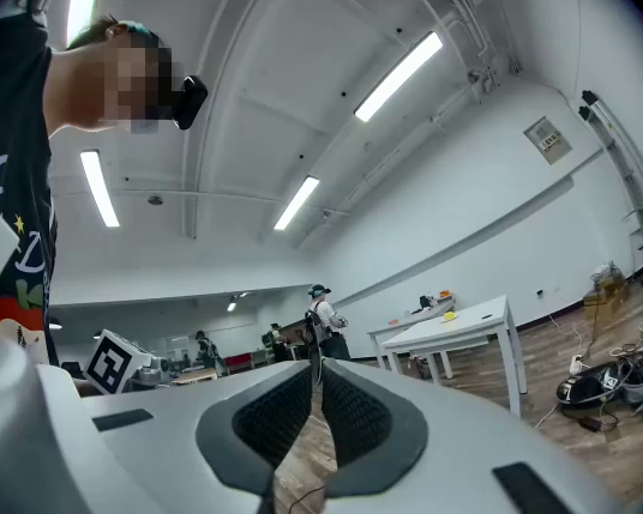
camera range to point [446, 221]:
7.7 feet
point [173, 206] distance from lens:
8.4 feet
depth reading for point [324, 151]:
7.8 feet
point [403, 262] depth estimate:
9.5 feet
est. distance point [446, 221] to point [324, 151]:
6.6 feet
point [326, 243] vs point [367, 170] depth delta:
4.9 feet
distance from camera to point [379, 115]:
7.1 feet
